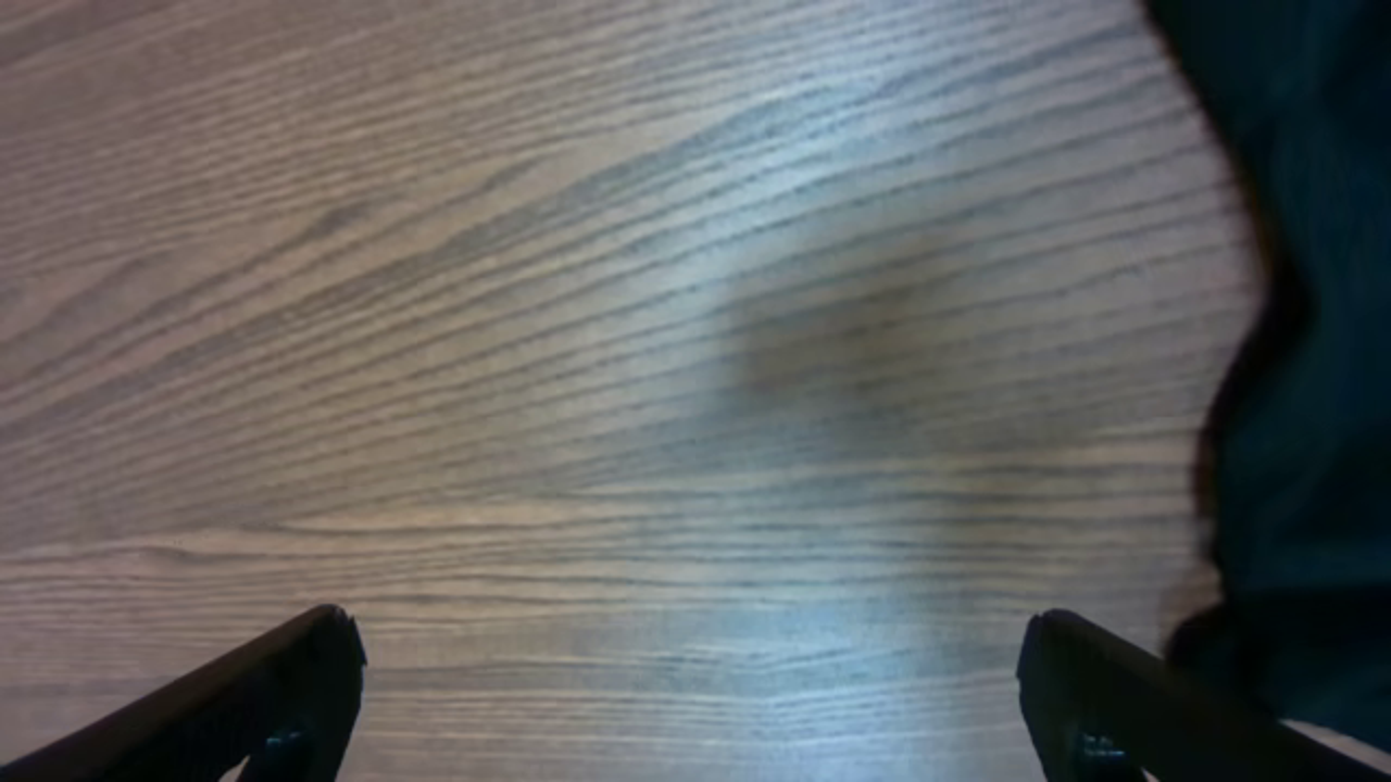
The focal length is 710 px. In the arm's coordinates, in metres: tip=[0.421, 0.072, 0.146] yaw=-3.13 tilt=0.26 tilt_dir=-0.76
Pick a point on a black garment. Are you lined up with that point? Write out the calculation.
Black garment: at (1283, 57)
Spot straight below the gripper: (776, 385)
Offset right in the image ≈ 0.128 m
Offset up in the image ≈ 0.097 m
Image right, in the arm's axes = (cos(yaw), sin(yaw)) = (cos(-3.13), sin(-3.13)) = (-1.000, -0.012)
Image up, in the arm's axes = (-sin(yaw), cos(yaw)) = (0.012, -1.000)
Move = offset right × image right + offset up × image up = 0.128 × (-1.000, -0.012) + 0.097 × (0.012, -1.000) = (-0.127, -0.099) m
New position = tip + move = (0.421, 0.072) + (-0.127, -0.099) = (0.294, -0.027) m
Distance to move = √((-0.127)² + (-0.099)²) = 0.161 m
Lined up (within 0.02 m)? 0.161 ≥ 0.02, so no
